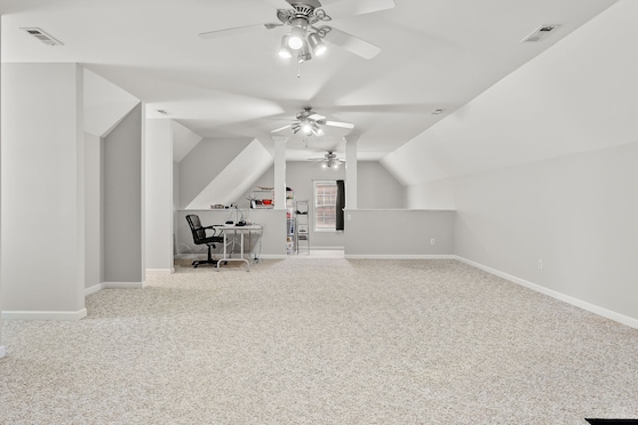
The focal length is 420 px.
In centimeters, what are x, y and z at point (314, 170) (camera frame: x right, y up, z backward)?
(-13, 128, -1268)

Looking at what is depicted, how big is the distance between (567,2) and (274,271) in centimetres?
528

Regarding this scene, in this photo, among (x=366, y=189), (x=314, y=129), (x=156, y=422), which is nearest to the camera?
(x=156, y=422)

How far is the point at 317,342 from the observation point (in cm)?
334

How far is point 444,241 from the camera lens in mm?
8583

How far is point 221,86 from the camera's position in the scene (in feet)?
16.5

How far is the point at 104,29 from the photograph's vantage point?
334cm

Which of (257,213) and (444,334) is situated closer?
(444,334)

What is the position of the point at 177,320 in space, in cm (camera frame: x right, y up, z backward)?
(-135, -103, -393)

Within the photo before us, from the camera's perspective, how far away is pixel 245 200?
1204cm

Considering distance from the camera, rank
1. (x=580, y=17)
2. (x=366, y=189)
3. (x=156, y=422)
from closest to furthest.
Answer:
(x=156, y=422), (x=580, y=17), (x=366, y=189)

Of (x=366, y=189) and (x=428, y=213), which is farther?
(x=366, y=189)

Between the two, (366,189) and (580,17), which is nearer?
(580,17)

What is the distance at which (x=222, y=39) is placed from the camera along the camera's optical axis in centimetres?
358

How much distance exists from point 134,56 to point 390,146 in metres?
6.97

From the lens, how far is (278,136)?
826 cm

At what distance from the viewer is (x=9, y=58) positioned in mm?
3868

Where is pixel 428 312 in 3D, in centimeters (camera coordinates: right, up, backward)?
(111, -102, -428)

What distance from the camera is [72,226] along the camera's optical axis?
3913 millimetres

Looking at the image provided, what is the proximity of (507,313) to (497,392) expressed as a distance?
78.3 inches

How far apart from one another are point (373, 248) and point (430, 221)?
130cm

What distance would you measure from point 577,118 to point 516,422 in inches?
131

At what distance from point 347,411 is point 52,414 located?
5.09 feet
